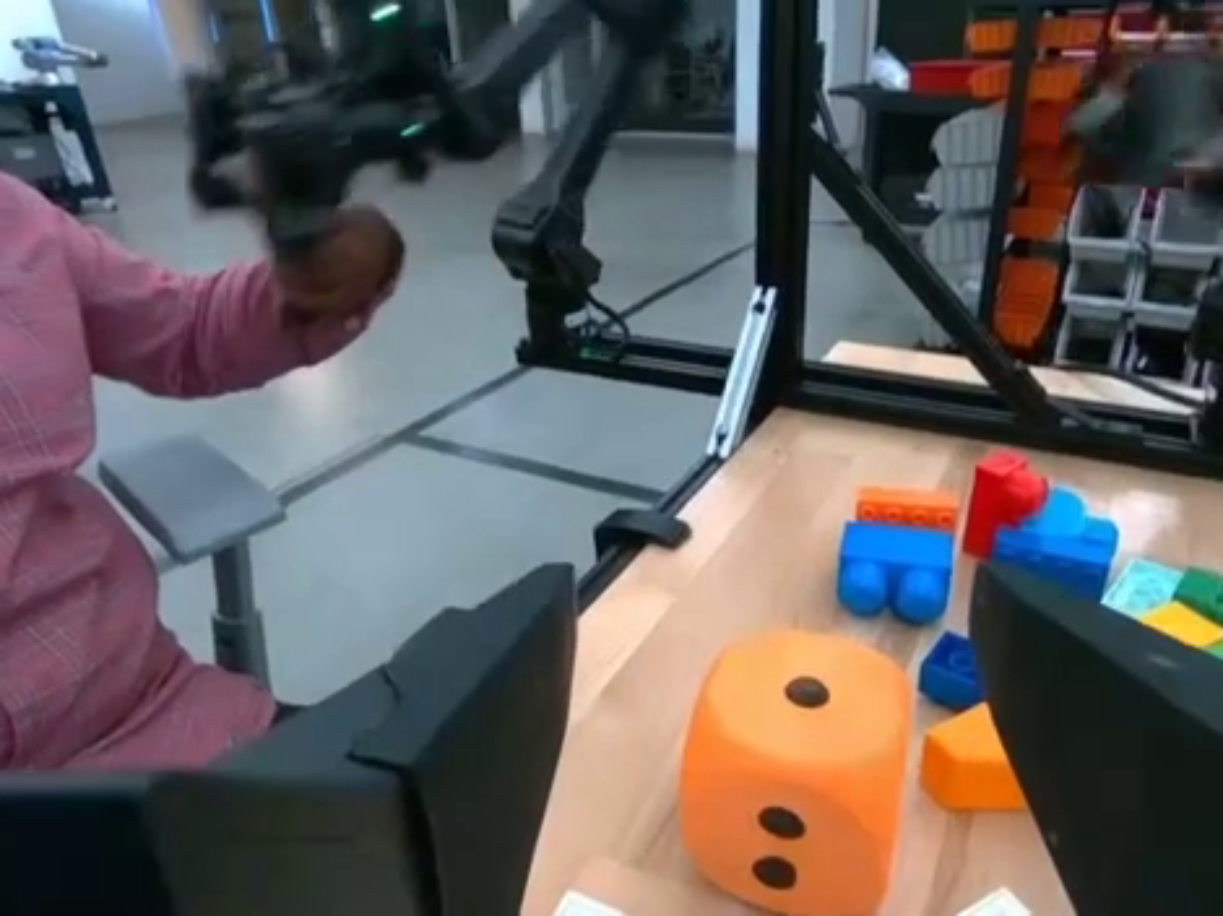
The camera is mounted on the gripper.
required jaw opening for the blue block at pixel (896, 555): 63 mm.
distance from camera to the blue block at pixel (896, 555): 483 mm.
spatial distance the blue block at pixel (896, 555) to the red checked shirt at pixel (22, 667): 496 mm.
